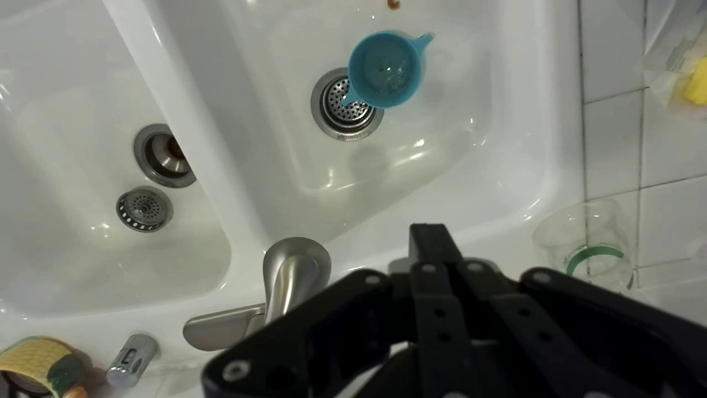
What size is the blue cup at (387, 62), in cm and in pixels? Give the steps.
True size ≈ 9.7 cm
Edges: (378, 108), (394, 33)
Size in the image = √((394 − 378)² + (108 − 33)²) = 77 px
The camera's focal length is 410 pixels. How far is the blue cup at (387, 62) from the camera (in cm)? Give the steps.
Depth = focal length × true size / size in the image = 410 × 9.7 / 77 = 51.6 cm
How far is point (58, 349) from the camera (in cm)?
58.7
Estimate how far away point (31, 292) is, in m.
0.619
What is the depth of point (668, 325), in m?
0.099
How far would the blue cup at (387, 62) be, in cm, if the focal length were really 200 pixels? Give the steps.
Depth = focal length × true size / size in the image = 200 × 9.7 / 77 = 25.2 cm
